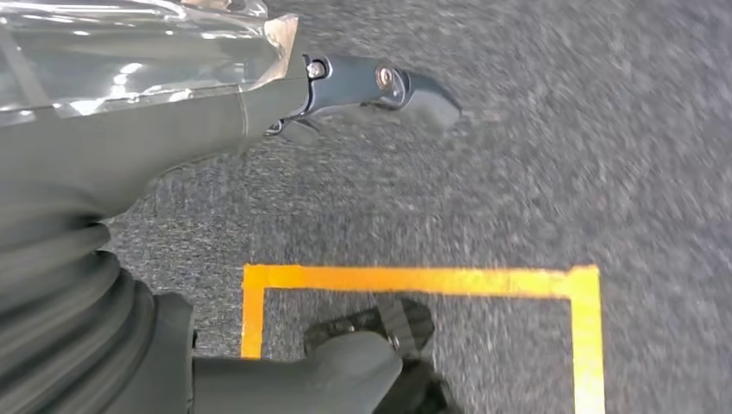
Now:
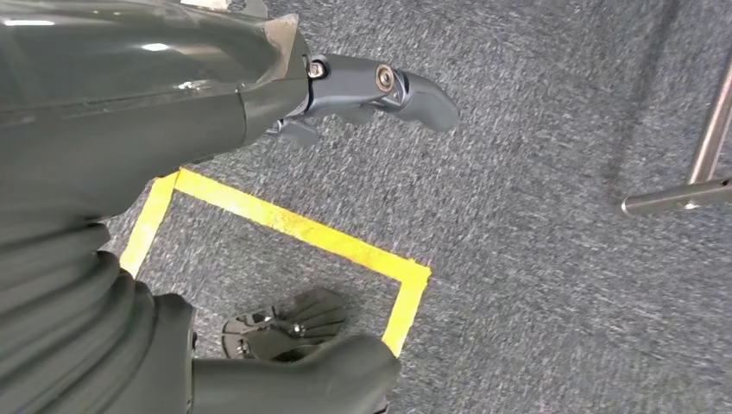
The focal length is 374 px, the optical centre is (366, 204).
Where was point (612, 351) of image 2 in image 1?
out of view
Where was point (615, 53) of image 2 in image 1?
out of view
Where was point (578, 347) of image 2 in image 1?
out of view
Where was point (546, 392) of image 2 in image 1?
out of view
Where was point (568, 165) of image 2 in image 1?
out of view
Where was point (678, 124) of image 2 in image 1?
out of view
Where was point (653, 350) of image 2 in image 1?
out of view
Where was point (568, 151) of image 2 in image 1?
out of view
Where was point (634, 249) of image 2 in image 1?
out of view
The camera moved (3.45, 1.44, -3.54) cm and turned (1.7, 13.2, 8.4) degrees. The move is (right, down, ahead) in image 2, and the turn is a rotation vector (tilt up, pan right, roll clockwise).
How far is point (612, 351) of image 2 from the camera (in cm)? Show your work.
Same point in image 1: out of view, so can't triangulate
Estimated depth ≈ 55.1 cm
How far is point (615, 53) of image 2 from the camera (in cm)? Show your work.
Same point in image 1: out of view, so can't triangulate
Estimated depth ≈ 58.9 cm
